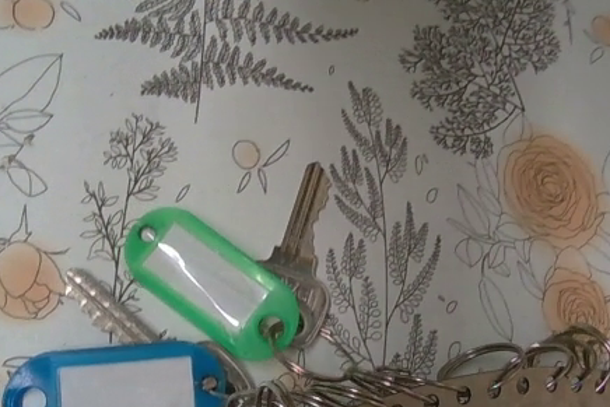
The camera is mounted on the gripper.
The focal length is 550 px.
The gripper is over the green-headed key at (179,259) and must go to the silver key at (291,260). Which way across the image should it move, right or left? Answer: right
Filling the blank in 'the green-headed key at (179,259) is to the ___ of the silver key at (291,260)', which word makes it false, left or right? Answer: right
